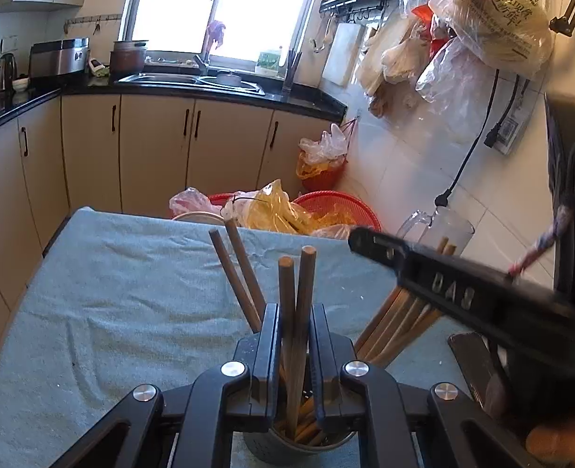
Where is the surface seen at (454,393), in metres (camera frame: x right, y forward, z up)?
(0.046, 0.061, -0.044)

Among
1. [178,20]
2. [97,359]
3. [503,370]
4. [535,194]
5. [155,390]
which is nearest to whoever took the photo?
[155,390]

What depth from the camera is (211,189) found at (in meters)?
1.444

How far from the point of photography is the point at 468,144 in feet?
1.864

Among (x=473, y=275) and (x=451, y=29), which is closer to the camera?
(x=473, y=275)

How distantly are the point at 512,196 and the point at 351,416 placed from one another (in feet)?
2.028

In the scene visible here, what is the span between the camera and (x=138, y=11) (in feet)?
4.104

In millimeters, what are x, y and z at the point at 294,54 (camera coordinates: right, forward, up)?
(38, 1524, 1091)

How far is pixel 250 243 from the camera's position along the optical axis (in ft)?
1.549

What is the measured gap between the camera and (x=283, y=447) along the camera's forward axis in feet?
0.537

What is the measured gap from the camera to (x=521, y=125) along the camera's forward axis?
1.401 ft

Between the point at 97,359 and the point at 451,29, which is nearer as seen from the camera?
the point at 97,359

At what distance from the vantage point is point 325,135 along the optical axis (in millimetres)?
1148

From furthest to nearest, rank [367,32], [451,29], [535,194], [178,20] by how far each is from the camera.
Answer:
[178,20] → [367,32] → [451,29] → [535,194]

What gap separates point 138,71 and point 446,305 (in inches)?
72.01

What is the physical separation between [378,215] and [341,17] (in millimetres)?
1234

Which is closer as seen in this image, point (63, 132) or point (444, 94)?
point (444, 94)

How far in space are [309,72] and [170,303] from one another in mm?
1695

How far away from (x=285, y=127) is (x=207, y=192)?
0.518m

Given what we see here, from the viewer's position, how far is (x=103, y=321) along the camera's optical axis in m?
0.280

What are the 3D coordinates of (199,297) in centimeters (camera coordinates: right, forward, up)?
(-11.5, 35.7, -8.1)

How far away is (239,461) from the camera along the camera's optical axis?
0.205 metres

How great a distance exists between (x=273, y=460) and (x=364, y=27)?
153.4 cm
